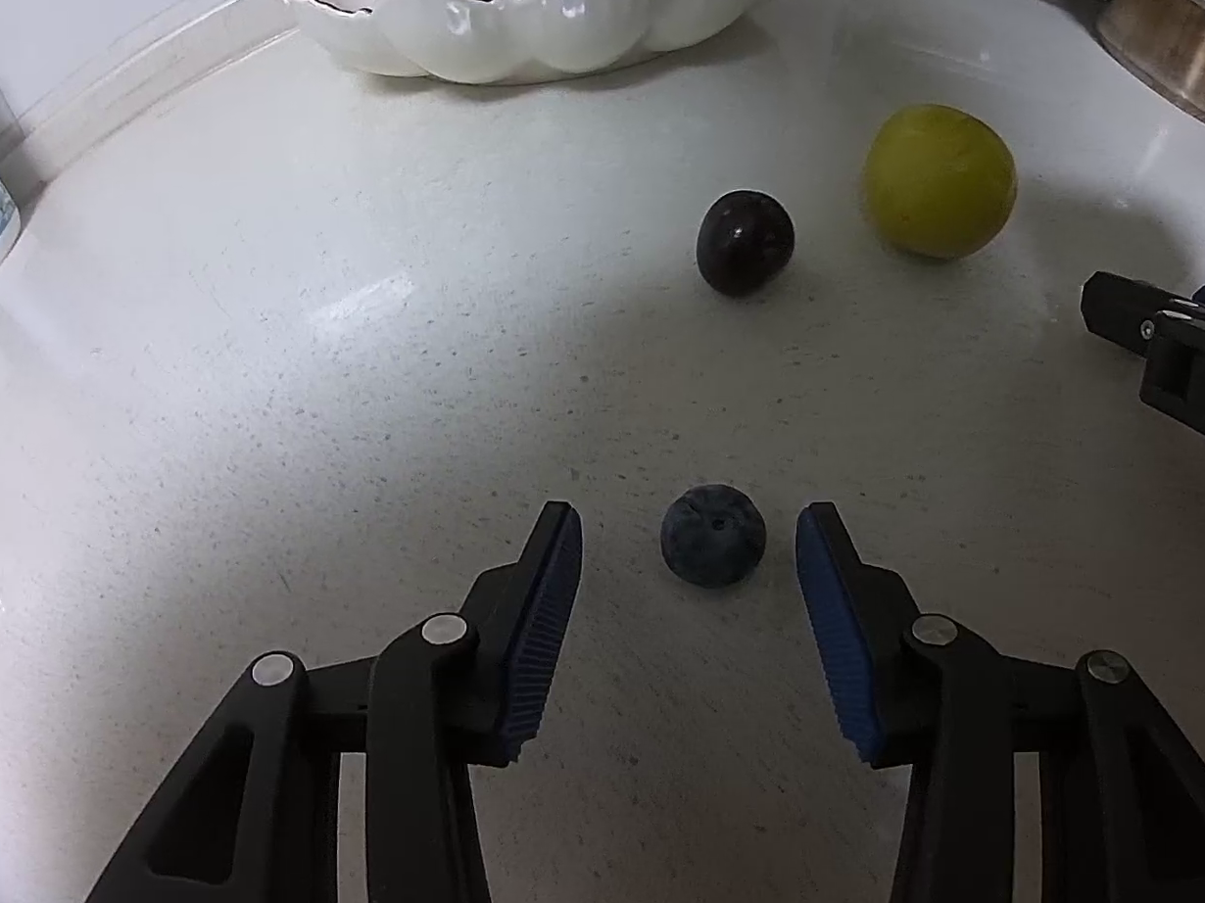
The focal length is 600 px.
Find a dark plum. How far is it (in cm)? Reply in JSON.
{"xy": [745, 243], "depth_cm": 16.1}
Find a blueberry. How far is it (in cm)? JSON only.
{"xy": [712, 537], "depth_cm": 12.2}
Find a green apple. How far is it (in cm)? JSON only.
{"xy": [940, 181], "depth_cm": 15.5}
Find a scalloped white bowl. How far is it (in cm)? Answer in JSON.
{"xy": [539, 23], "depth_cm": 18.0}
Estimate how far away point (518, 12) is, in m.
0.173
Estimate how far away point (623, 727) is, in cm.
11.0
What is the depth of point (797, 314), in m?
0.171
